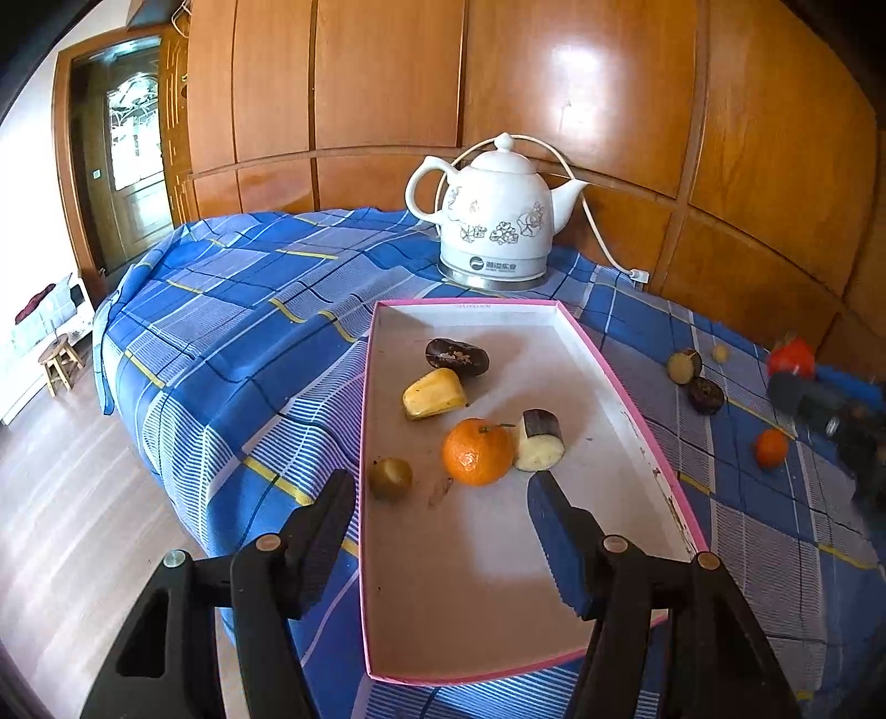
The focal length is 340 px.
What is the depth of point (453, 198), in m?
0.373
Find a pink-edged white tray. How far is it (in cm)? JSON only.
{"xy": [459, 600], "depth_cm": 15.0}
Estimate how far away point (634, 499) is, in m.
0.194
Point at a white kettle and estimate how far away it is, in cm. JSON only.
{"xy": [499, 218], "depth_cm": 35.2}
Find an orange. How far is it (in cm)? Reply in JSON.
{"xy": [478, 448], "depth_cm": 18.6}
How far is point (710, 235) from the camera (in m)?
0.374
